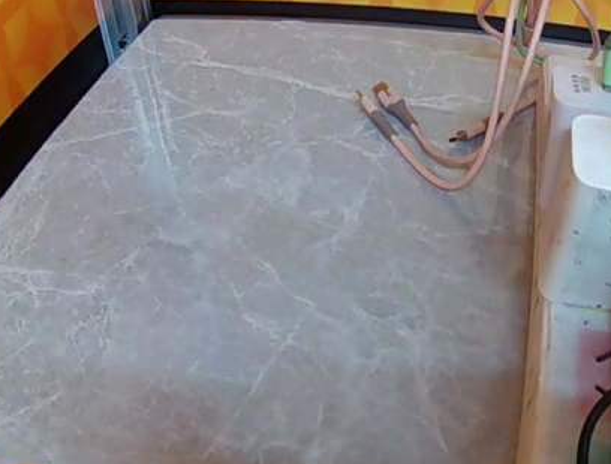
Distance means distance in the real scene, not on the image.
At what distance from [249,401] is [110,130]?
0.192 meters

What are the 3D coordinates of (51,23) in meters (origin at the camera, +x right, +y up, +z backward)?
(-0.182, 0.145, -0.403)

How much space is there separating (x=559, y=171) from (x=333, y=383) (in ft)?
0.344

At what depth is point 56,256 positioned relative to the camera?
0.271m

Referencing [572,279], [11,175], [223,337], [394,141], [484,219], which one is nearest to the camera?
[572,279]

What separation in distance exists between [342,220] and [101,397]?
126 millimetres

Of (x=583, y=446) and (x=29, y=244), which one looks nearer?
(x=583, y=446)

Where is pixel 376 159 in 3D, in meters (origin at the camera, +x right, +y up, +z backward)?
(0.034, 0.035, -0.304)

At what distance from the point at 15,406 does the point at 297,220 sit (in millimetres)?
144

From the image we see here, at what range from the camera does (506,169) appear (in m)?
0.291

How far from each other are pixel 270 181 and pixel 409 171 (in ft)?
0.217

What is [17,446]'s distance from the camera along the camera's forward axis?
203 millimetres

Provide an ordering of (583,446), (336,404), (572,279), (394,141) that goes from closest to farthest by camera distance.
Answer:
(583,446)
(572,279)
(336,404)
(394,141)

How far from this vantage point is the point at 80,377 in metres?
0.224

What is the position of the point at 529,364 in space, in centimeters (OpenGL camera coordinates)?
(7.3, -4.4, -19.4)

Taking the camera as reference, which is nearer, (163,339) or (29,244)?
(163,339)

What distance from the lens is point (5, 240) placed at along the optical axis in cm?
28.1

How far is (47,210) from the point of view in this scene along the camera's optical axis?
295 mm

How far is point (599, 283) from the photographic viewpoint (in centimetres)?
17.9

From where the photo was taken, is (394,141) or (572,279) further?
(394,141)

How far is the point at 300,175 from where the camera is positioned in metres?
0.299

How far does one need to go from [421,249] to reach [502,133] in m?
0.092

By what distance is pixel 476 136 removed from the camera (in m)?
0.312
